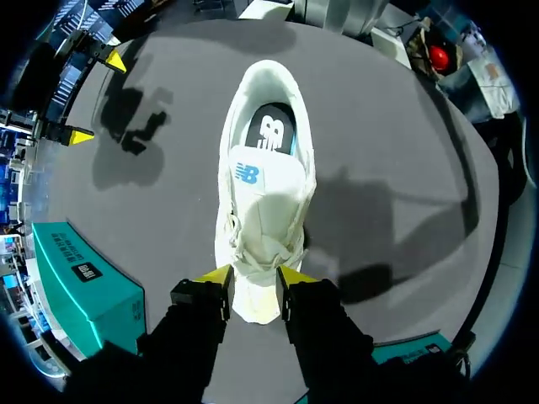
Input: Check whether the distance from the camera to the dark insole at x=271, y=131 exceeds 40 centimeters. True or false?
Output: false
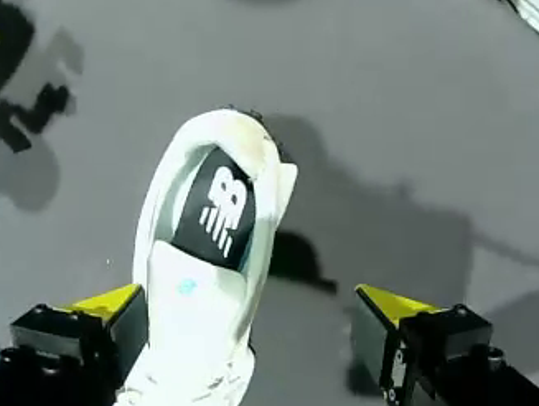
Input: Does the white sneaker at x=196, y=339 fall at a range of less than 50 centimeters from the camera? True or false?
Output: true
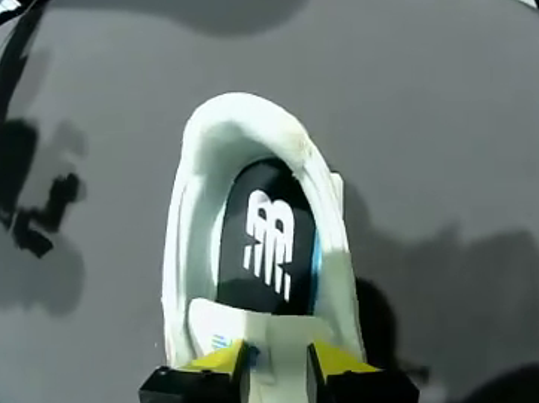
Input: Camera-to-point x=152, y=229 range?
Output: I'd estimate 23.5 centimeters.
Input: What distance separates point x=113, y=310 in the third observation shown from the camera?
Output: 22.7 centimeters.
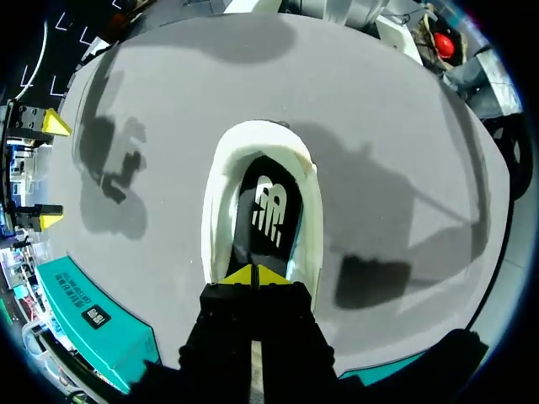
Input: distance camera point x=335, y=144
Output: 18.5 centimeters.
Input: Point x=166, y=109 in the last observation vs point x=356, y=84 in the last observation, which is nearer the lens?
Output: Point x=356, y=84 in the last observation is nearer.
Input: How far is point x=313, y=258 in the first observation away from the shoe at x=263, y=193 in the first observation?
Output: Around 15.0 centimeters, point to point.
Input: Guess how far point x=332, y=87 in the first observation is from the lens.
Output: I'd estimate 23.3 centimeters.
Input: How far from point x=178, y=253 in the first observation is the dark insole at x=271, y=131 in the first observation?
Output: About 22.2 centimeters.
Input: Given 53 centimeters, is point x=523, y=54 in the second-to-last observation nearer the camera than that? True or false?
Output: true
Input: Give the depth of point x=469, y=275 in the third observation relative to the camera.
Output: The depth is 18.9 centimeters.
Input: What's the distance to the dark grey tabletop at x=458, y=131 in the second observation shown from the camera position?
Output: 28.6 centimeters.
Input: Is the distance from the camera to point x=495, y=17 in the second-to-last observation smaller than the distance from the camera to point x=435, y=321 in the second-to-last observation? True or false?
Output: false
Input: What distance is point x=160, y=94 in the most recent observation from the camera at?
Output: The camera is 20.2 centimeters from point x=160, y=94 in the most recent observation.
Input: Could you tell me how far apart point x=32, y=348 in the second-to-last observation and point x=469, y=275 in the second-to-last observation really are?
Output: approx 41.3 centimeters
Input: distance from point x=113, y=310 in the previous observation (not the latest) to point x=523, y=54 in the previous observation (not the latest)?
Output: 45.1 centimeters
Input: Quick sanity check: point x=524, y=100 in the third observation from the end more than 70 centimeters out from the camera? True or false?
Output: false
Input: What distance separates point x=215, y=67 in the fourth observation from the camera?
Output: Approximately 19.2 centimeters.
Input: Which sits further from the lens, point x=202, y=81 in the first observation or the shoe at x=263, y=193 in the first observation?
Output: Point x=202, y=81 in the first observation.
